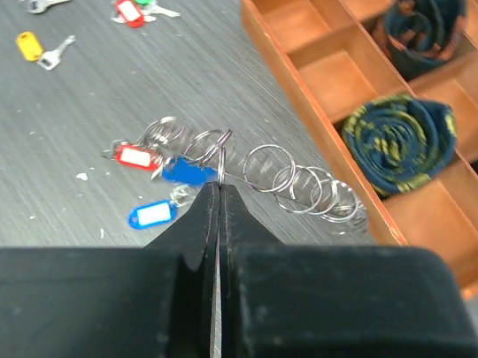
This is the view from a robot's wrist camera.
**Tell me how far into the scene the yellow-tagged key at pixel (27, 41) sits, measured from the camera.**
42.1 cm.

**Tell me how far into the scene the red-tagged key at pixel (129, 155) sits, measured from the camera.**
36.1 cm.

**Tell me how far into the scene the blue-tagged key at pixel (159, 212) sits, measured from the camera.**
34.0 cm.

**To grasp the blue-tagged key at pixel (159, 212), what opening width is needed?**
2.2 cm.

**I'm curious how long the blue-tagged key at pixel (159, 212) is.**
5.0 cm.

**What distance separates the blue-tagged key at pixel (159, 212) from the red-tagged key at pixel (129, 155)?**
6.9 cm.

